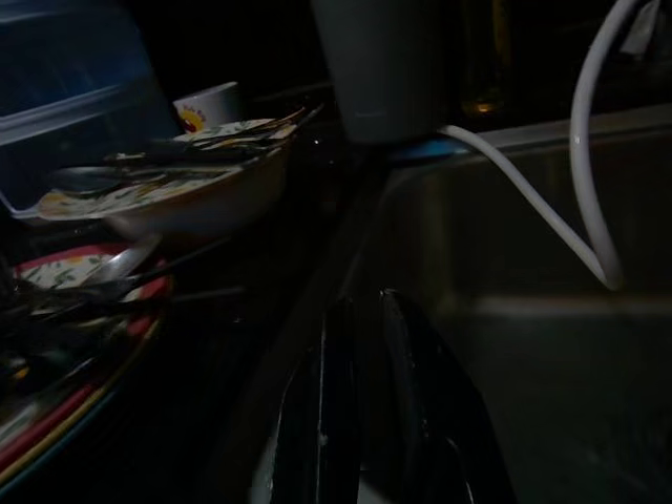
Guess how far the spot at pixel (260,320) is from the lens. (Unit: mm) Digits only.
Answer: 210
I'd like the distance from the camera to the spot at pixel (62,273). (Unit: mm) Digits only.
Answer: 284
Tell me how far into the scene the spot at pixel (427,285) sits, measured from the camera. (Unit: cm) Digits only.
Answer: 42.3
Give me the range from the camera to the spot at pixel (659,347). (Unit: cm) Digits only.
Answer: 38.1
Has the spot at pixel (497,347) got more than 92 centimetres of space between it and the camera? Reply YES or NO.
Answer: NO
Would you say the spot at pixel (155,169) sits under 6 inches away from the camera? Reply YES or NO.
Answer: NO
